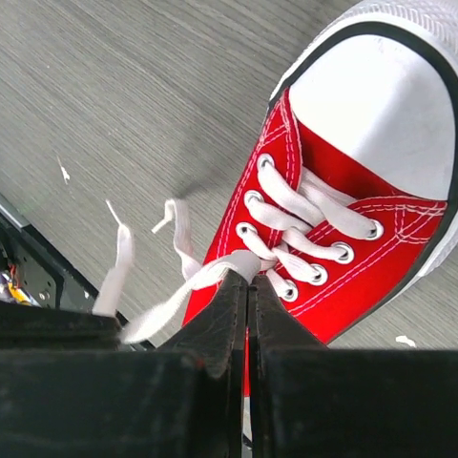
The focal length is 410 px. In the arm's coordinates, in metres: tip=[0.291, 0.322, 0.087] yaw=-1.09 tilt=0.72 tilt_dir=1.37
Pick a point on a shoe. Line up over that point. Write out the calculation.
Shoe: at (363, 186)
Going straight down, the gripper lands at: (290, 244)
Offset right in the image ~ 0.026 m
Offset up in the image ~ 0.030 m
Image right, in the arm's axes = (cos(yaw), sin(yaw)) = (cos(-1.09), sin(-1.09)) = (0.462, -0.887)
Image up, in the arm's axes = (-sin(yaw), cos(yaw)) = (0.887, 0.462)
Move = offset right * image right + offset up * image up = 0.026 * (0.462, -0.887) + 0.030 * (0.887, 0.462) = (0.039, -0.009) m
New position = tip + move = (0.291, 0.322) + (0.039, -0.009) = (0.330, 0.313) m
Length of the move = sqrt(0.039**2 + (-0.009)**2) = 0.040 m
Already lined up (within 0.02 m)? 0.040 >= 0.02, so no
